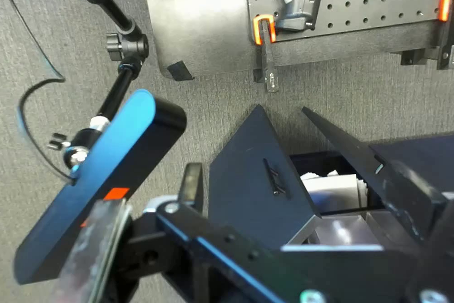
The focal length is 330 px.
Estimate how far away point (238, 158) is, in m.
1.100
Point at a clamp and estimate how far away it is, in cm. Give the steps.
Location: (264, 27)
Edges: (262, 14), (266, 91)
Size in pixels = √((266 − 262)² + (91 − 14)²) = 77 px
Actual size ≈ 10.9 cm
Distance = focal length × actual size / size in pixels = 330 × 10.9 / 77 = 46.7 cm
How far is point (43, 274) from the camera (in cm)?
26.8
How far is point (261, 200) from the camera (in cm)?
75.9
